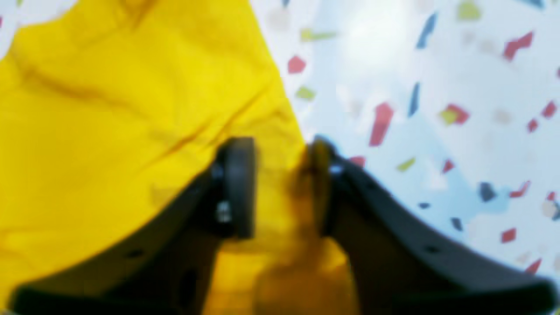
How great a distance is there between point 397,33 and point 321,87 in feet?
0.142

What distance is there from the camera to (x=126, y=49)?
113 millimetres

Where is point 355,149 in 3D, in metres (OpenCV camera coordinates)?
(0.038, -0.004, 0.119)

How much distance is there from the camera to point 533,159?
4.63 inches

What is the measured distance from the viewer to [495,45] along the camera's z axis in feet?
0.367

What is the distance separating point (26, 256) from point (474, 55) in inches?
9.81

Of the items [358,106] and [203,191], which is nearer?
[203,191]

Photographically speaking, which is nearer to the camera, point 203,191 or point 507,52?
point 203,191

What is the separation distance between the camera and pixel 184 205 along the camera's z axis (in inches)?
2.96

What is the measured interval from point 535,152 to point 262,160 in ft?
0.446

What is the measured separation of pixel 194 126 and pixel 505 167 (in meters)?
0.155

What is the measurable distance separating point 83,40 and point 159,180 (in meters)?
0.074

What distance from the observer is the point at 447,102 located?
0.379 feet

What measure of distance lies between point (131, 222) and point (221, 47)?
0.099 m

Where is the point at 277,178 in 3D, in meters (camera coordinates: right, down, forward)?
(-0.001, 0.010, 0.121)

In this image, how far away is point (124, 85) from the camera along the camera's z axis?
4.49 inches

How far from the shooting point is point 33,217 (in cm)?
12.3

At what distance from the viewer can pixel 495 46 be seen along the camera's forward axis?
11.2 cm

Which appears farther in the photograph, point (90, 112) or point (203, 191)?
point (90, 112)

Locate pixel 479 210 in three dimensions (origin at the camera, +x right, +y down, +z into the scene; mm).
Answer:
(102, 27, 121)

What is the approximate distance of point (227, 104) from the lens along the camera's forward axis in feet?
0.379
